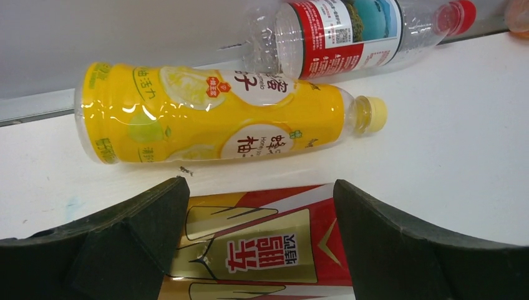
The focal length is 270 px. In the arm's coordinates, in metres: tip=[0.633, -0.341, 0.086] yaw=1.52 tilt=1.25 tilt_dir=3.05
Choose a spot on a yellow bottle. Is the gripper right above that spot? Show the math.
Yellow bottle: pixel (212, 112)
Spot straight below the gripper: (257, 187)
Offset right in the picture ~ -0.030 m
Offset up in the picture ~ 0.046 m
Picture right, in the arm's axes = (cos(yaw), sin(yaw)) = (cos(1.52), sin(1.52)) = (0.051, 0.999)
Picture up, in the arm's axes = (-sin(yaw), cos(yaw)) = (-0.999, 0.051)
Move = offset right * picture right + offset up * picture up = -0.030 * (0.051, 0.999) + 0.046 * (-0.999, 0.051) = (-0.047, -0.028) m
Target = tip + move = (0.633, -0.341) + (-0.047, -0.028) = (0.586, -0.369) m
Distance to move = sqrt((-0.047)**2 + (-0.028)**2) = 0.055 m
Lined up (within 0.02 m)? 0.055 >= 0.02, so no
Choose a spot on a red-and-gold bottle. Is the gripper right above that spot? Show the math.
Red-and-gold bottle: pixel (262, 250)
Spot straight below the gripper: (257, 187)
Offset right in the picture ~ 0.003 m
Offset up in the picture ~ -0.035 m
Picture right, in the arm's axes = (cos(yaw), sin(yaw)) = (cos(1.52), sin(1.52)) = (0.051, 0.999)
Picture up, in the arm's axes = (-sin(yaw), cos(yaw)) = (-0.999, 0.051)
Move = offset right * picture right + offset up * picture up = 0.003 * (0.051, 0.999) + (-0.035) * (-0.999, 0.051) = (0.035, 0.001) m
Target = tip + move = (0.633, -0.341) + (0.035, 0.001) = (0.668, -0.340) m
Distance to move = sqrt(0.035**2 + 0.001**2) = 0.035 m
Lined up (within 0.02 m)? 0.035 >= 0.02, so no
